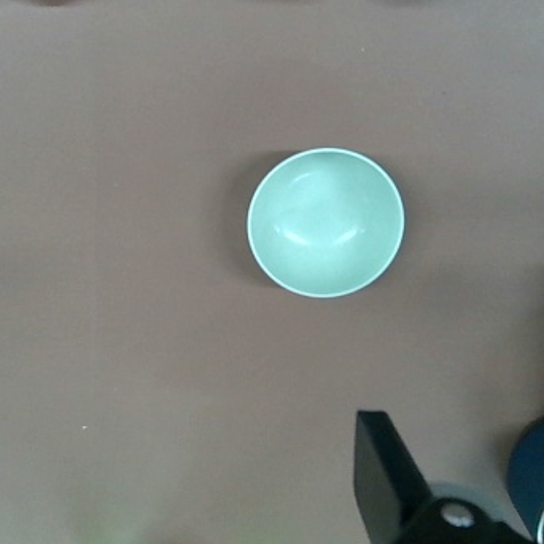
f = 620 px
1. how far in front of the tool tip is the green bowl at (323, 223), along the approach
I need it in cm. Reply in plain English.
The approach depth from the fingertips to the green bowl at (323, 223) is about 41.6 cm.
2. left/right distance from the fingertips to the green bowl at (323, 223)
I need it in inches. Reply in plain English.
The arm's lateral step to align the jaws with the green bowl at (323, 223) is 4.4 in to the right.
